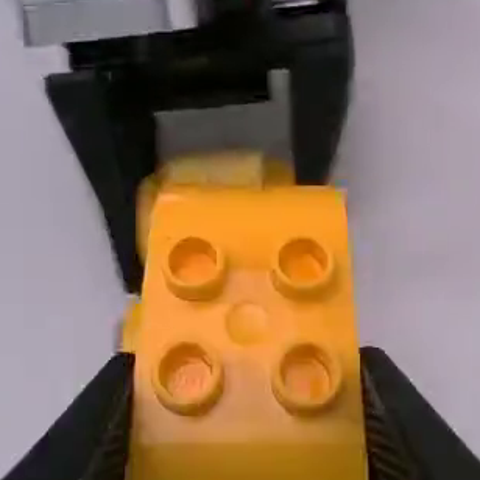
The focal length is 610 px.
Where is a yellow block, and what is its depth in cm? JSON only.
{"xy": [250, 434], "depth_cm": 8.0}
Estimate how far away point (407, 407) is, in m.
0.072
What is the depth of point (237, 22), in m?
0.191
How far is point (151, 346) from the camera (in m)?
0.087
